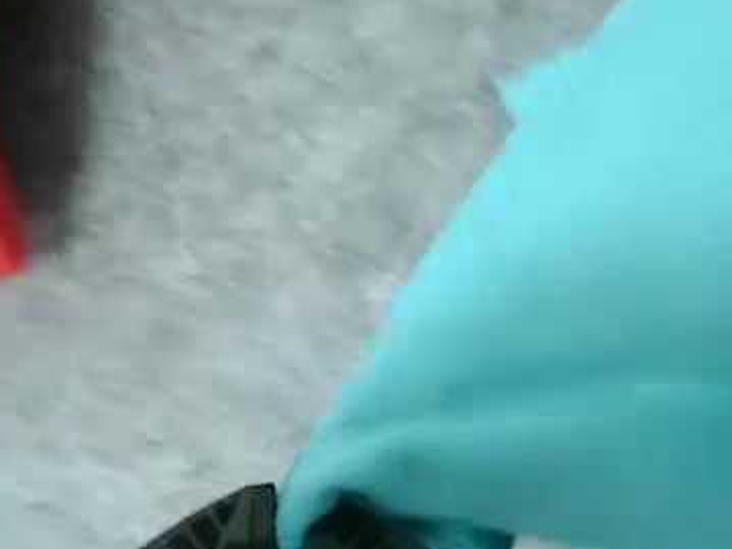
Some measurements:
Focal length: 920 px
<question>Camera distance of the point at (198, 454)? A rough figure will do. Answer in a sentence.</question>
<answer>The depth is 20 cm.</answer>
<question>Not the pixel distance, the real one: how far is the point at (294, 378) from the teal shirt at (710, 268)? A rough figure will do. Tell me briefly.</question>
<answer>Approximately 9 cm.</answer>
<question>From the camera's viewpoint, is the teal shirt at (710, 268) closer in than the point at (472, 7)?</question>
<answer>yes</answer>
